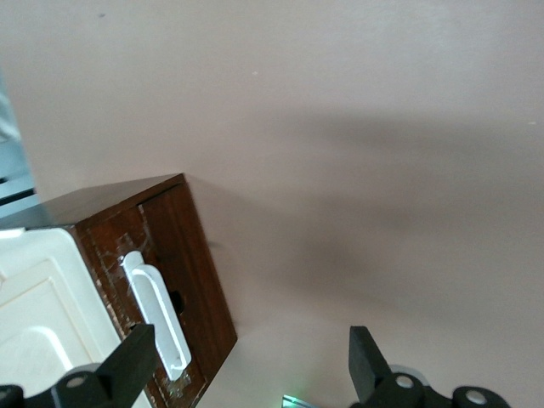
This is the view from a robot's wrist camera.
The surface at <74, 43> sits fifty-two centimetres from the camera.
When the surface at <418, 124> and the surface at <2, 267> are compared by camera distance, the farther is the surface at <418, 124>.
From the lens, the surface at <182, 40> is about forty-six centimetres away.
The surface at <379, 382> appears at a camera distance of eleven centimetres.
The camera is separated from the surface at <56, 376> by thirty-five centimetres.
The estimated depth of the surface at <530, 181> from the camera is thirty-eight centimetres.
